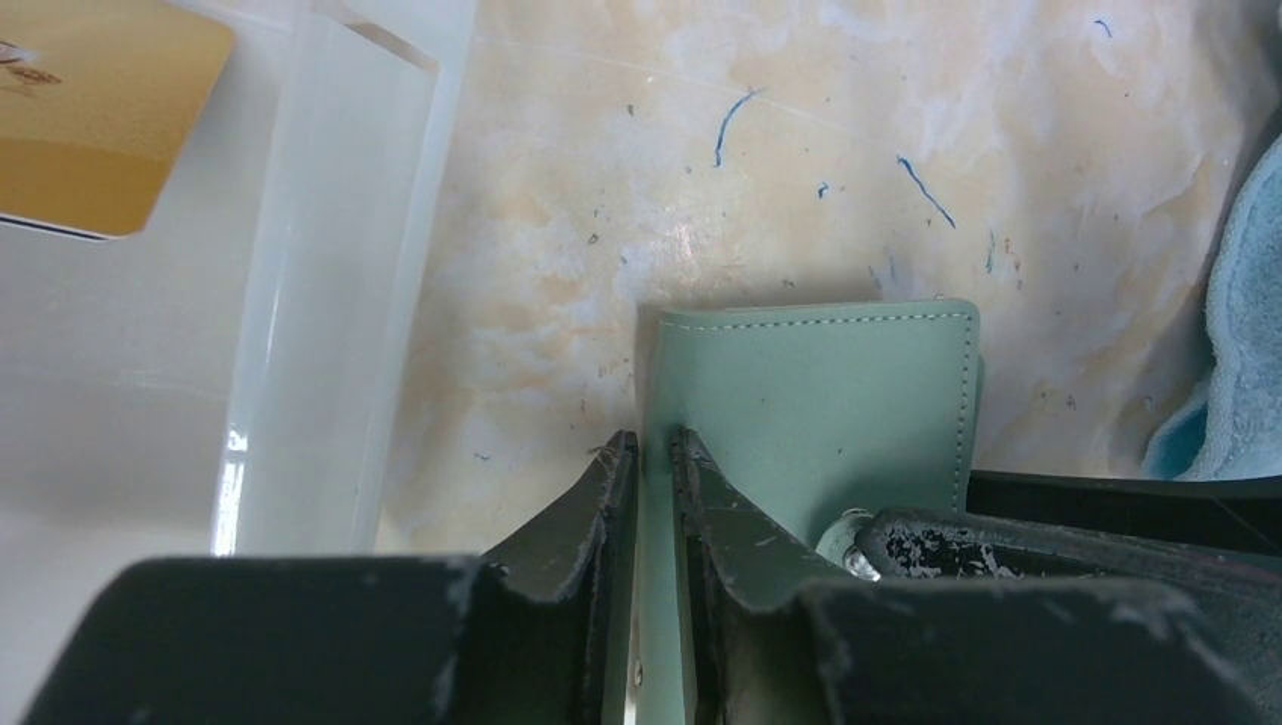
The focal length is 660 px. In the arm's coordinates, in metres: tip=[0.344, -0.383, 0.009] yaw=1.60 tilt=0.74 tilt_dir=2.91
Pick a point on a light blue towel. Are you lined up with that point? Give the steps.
Light blue towel: pixel (1217, 441)
Spot straight below the gripper: (651, 447)
Error right in the image ~ 0.157 m
Error up in the image ~ -0.007 m
Image right, in the arm's axes = (cos(yaw), sin(yaw)) = (cos(1.60), sin(1.60)) = (-0.029, 1.000)
Image up, in the arm's axes = (-sin(yaw), cos(yaw)) = (-1.000, -0.029)
Move = error right * image right + error up * image up = 0.157 * (-0.029, 1.000) + (-0.007) * (-1.000, -0.029) = (0.002, 0.157) m
Goal = tip + move = (0.344, -0.383) + (0.002, 0.157) = (0.346, -0.226) m
Length of the move = sqrt(0.002**2 + 0.157**2) = 0.157 m
Lined up (within 0.02 m)? 0.157 >= 0.02, so no
